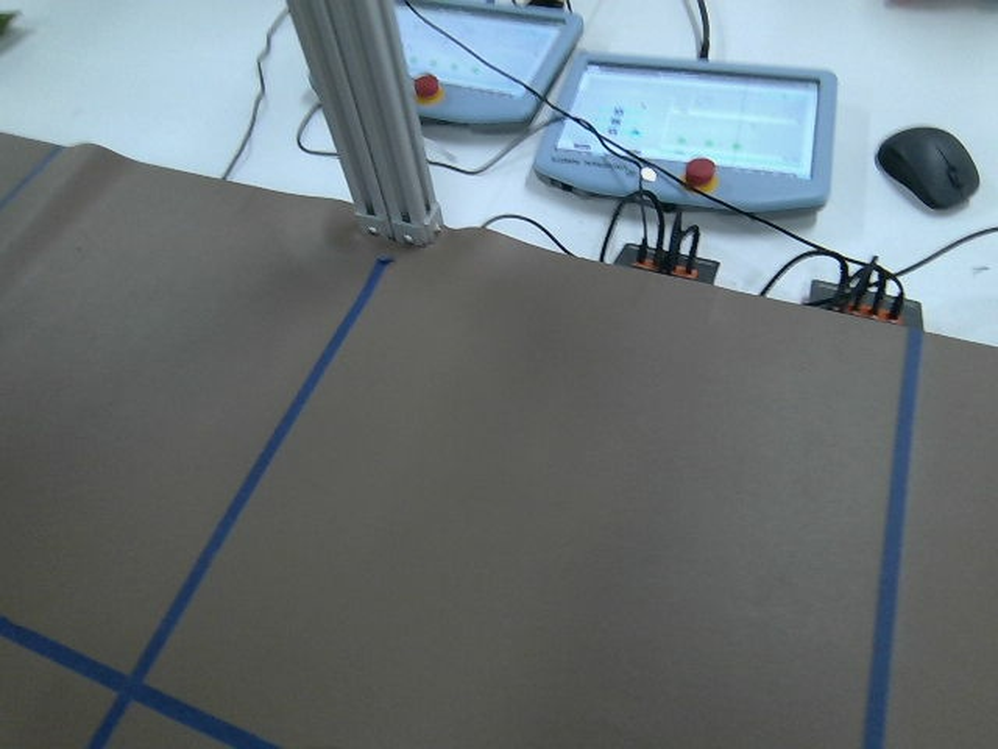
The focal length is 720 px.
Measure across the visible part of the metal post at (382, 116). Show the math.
Real size ≈ 6.4 cm
Edges: (330, 128), (414, 109)
Apparent size = √((414 - 330)² + (128 - 109)²) = 86 px
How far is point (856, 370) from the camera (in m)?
0.498
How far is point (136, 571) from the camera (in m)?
0.461
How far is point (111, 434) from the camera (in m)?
0.524
